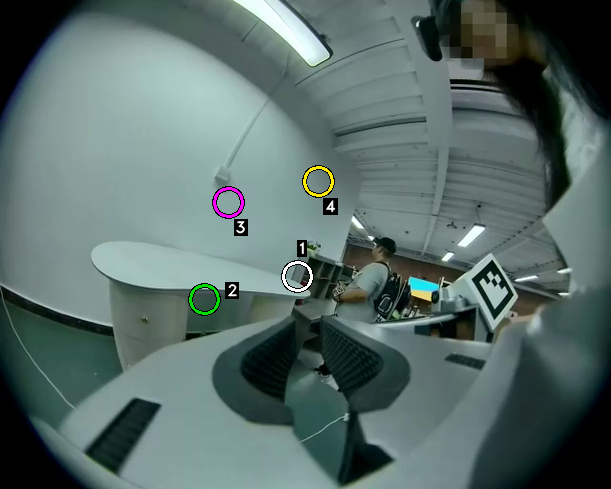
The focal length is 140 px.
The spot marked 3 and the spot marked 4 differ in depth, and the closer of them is the spot marked 3.
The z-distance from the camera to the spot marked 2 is ninety centimetres.
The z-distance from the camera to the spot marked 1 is one hundred fifty-one centimetres.
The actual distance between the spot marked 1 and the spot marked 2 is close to ninety centimetres.
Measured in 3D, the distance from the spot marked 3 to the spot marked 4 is one hundred centimetres.
